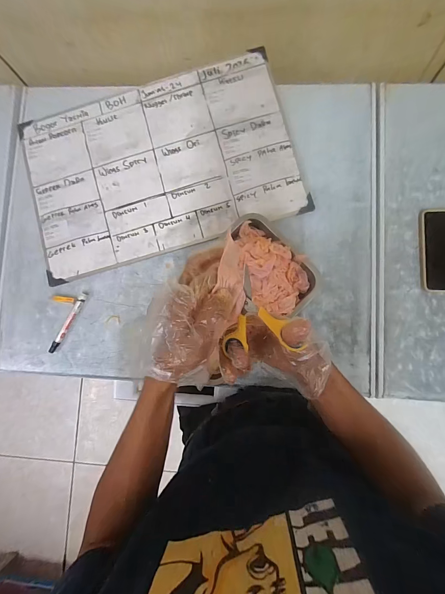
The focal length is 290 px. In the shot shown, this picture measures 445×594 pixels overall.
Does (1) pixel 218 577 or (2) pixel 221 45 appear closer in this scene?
(1) pixel 218 577

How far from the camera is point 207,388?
642mm

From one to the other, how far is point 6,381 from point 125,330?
4.487ft

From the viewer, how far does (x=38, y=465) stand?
5.035 feet

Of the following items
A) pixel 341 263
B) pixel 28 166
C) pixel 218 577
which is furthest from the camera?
pixel 28 166

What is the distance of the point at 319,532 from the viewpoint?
0.771 ft

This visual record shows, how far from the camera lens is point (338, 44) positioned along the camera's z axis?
715 millimetres

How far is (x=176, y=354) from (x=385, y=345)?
47.1cm

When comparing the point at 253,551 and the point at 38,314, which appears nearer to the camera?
the point at 253,551

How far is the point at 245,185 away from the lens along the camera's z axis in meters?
0.62

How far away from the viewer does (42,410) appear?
1.53 m

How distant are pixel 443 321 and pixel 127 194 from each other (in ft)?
2.32

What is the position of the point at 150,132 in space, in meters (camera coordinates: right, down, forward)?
(-0.162, -0.371, 0.648)

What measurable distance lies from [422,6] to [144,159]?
71.3 centimetres

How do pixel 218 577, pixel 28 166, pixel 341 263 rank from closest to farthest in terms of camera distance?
pixel 218 577 → pixel 341 263 → pixel 28 166

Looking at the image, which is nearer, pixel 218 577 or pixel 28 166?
pixel 218 577

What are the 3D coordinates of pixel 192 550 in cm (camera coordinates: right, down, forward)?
(-2.6, 22.2, 25.5)

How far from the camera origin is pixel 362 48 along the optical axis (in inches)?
28.21

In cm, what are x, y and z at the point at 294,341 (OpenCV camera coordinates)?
(7.4, 4.6, 29.9)

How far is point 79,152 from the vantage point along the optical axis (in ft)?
2.15

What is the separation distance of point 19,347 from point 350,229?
30.04 inches

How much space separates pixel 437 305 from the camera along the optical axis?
1.892 feet

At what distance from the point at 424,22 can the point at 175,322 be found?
36.74 inches
